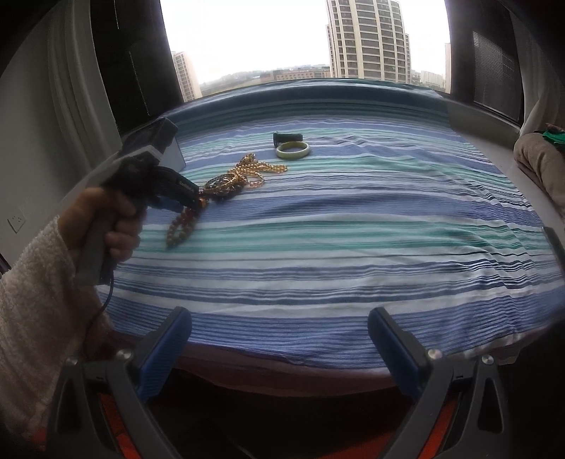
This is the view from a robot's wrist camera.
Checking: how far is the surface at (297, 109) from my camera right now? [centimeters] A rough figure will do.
Looks like 73cm.

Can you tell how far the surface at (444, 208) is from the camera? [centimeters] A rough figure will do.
Estimated at 28cm.

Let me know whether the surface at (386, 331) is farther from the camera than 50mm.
Yes

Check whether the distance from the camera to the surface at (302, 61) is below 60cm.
No

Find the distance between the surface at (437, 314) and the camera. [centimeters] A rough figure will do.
That's 17cm.

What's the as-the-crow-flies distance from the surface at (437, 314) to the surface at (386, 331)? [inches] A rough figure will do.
Somewhere around 6in.

